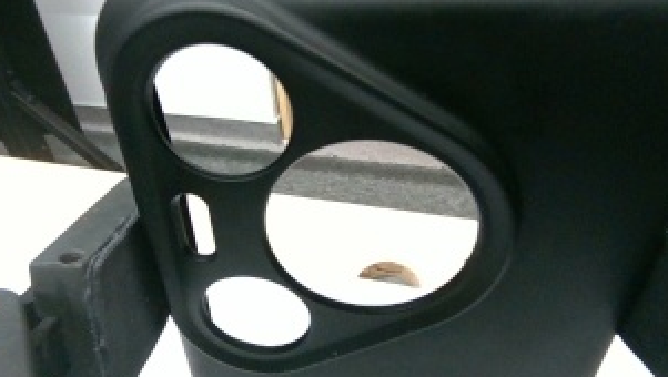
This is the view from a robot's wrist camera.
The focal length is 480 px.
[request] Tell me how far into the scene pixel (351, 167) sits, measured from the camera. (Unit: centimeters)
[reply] 157.9 centimeters
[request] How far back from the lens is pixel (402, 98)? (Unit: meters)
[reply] 0.058 meters
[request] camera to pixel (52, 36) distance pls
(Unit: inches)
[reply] 61.5 inches
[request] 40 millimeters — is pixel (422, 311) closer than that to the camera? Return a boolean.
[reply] False
